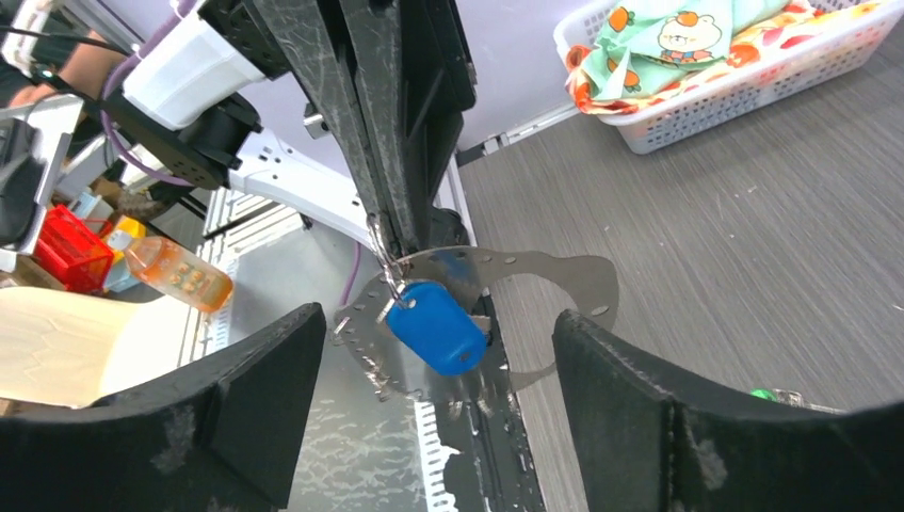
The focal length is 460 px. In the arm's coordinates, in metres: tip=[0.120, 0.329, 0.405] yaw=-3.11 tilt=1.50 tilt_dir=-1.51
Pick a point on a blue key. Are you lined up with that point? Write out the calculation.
Blue key: at (431, 325)
Spot straight below the gripper: (437, 317)
Error right in the picture: about 0.000 m
Error up in the picture: about -0.004 m
Picture right, in the arm's axes = (cos(yaw), sin(yaw)) = (cos(-3.11), sin(-3.11)) = (-1.000, -0.032)
Picture up, in the arm's axes = (-sin(yaw), cos(yaw)) = (0.032, -1.000)
Move = error right * picture right + error up * picture up = 0.000 * (-1.000, -0.032) + (-0.004) * (0.032, -1.000) = (0.000, 0.004) m
New position = tip + move = (0.120, 0.329) + (0.000, 0.004) = (0.120, 0.333) m
Length of the move = sqrt(0.000^2 + 0.004^2) = 0.004 m
Lined up (within 0.02 m)? 0.004 < 0.02, so yes
